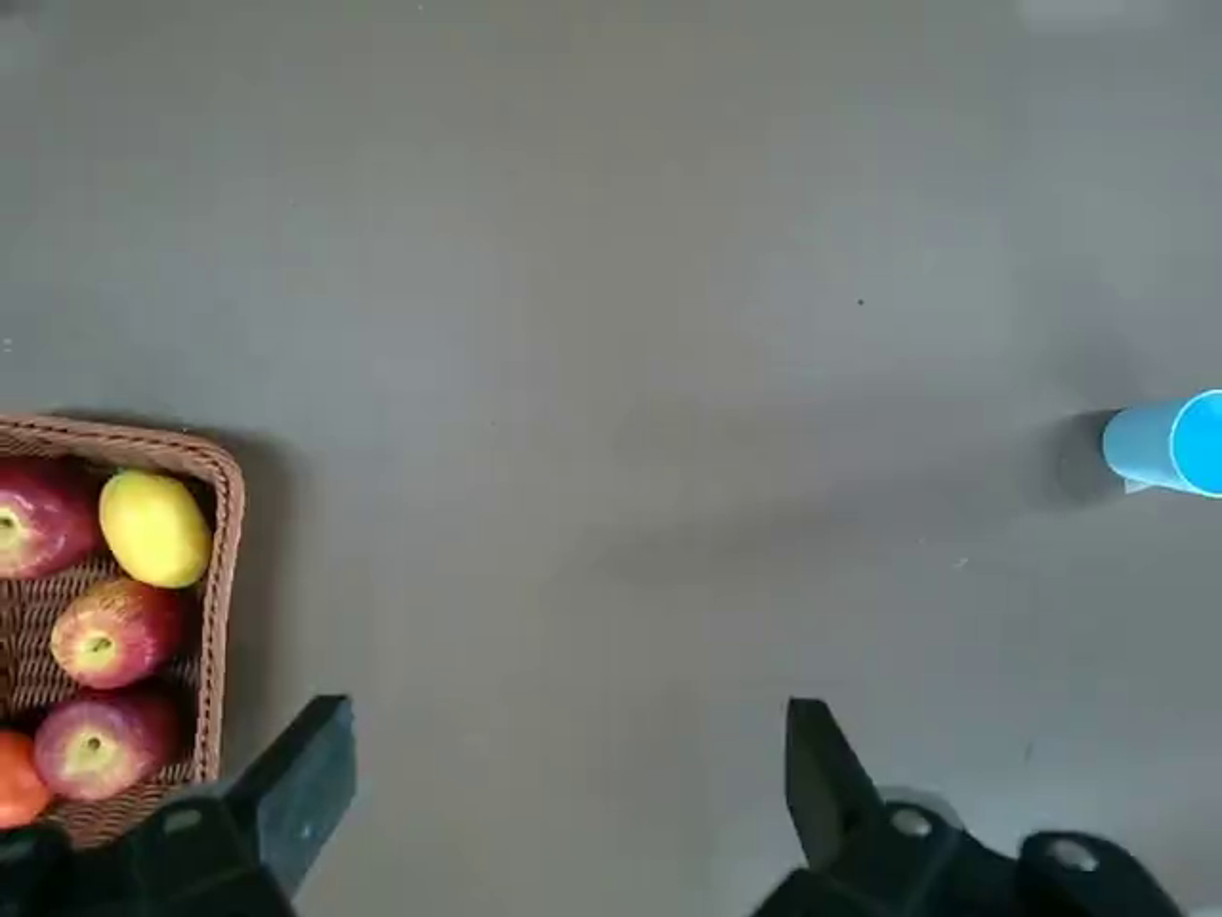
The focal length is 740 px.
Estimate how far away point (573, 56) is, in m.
0.541
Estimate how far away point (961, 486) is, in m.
0.596
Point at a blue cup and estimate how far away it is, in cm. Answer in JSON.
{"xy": [1165, 444], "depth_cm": 52.8}
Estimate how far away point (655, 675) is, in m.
0.585
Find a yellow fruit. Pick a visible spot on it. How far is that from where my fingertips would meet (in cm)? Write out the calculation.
Where the fingertips would meet: at (575, 709), depth ≈ 15.6 cm
Yellow fruit: at (155, 526), depth ≈ 48.8 cm
Forward = object depth - fingertip depth = 48.8 - 15.6 = 33.2 cm
Right of the fingertips ≈ -29.6 cm
Down from the fingertips ≈ -1.3 cm
Straight-line distance = √(forward² + right² + down²) = √(33.2² + (-29.6)² + (-1.3)²) = 44.5 cm
